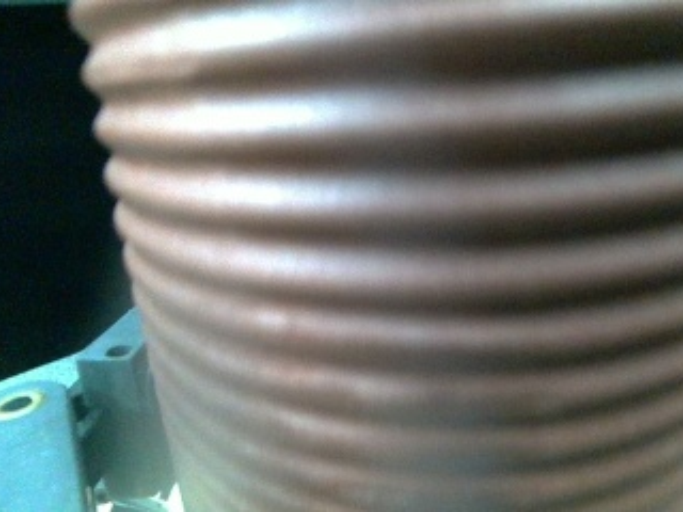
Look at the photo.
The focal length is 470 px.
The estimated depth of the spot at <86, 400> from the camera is 3.3 inches.
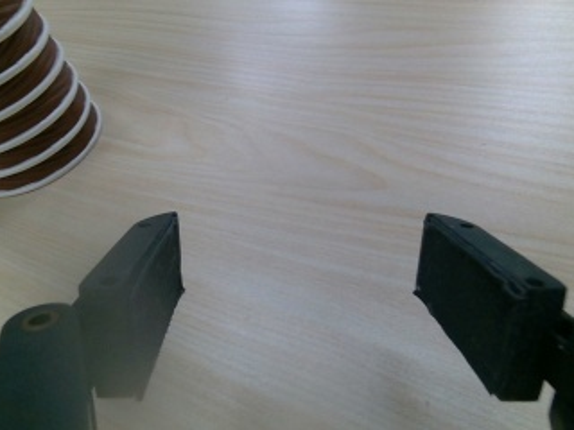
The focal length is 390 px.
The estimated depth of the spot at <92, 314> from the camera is 2.6 inches.
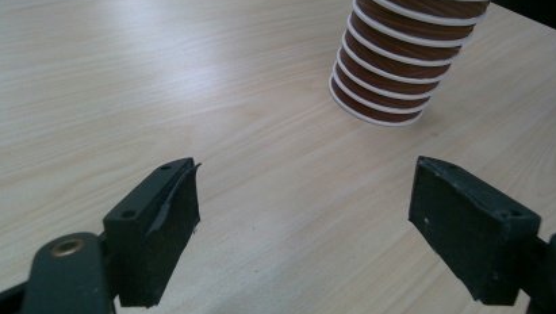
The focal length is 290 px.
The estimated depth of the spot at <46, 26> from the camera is 11.0 inches.
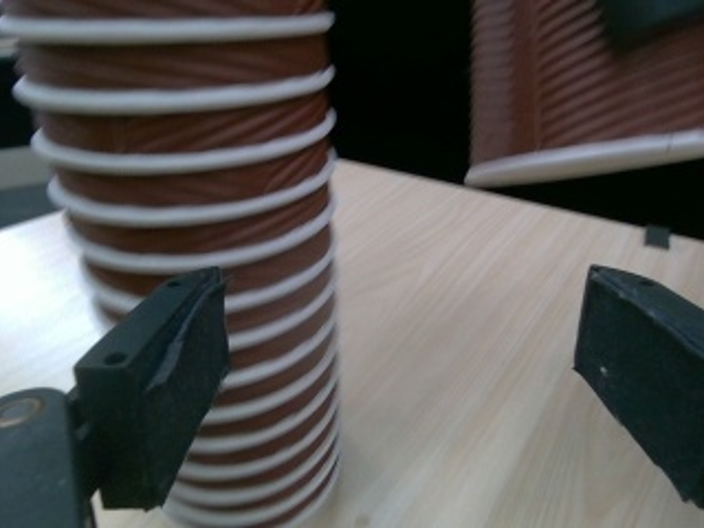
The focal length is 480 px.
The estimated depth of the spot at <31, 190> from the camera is 46.9 inches.
